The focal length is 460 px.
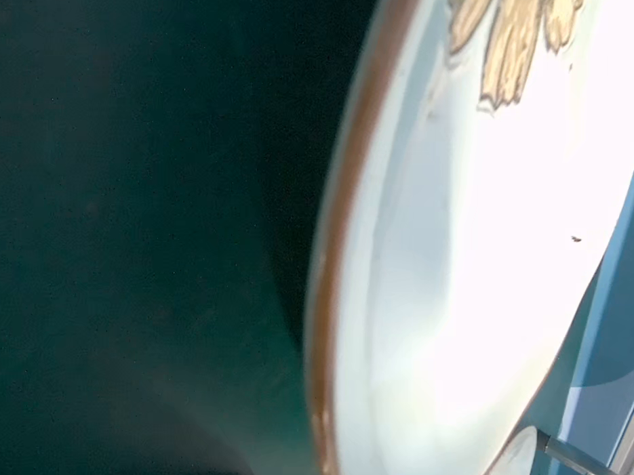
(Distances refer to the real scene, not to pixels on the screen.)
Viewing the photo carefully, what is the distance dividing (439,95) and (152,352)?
62 millimetres

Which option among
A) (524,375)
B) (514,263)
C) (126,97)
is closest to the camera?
(126,97)

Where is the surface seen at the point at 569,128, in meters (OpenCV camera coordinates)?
(0.086, -0.034, 0.144)

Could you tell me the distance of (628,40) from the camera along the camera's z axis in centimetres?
14.5

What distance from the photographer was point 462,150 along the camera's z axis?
9.6 centimetres

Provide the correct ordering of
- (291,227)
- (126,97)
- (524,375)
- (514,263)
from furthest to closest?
(524,375) > (514,263) > (291,227) > (126,97)

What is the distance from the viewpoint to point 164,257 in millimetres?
65

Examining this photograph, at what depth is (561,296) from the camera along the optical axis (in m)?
0.182

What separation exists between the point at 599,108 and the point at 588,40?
0.106ft

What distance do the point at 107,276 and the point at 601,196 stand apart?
18.8 centimetres

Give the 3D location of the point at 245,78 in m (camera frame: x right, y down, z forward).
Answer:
(-0.009, -0.020, 0.065)

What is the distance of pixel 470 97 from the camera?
0.299 ft

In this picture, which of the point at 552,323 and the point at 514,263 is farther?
the point at 552,323

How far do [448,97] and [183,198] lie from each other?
0.051 meters

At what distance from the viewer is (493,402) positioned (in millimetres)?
162

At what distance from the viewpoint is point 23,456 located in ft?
0.201

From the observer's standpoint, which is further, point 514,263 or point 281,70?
point 514,263

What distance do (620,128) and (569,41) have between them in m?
0.066

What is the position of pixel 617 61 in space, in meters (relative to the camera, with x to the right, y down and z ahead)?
(0.106, -0.058, 0.147)

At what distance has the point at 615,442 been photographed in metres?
0.413

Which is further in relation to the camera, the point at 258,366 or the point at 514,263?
the point at 514,263

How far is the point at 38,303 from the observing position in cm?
5.7

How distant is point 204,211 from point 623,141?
0.176 m
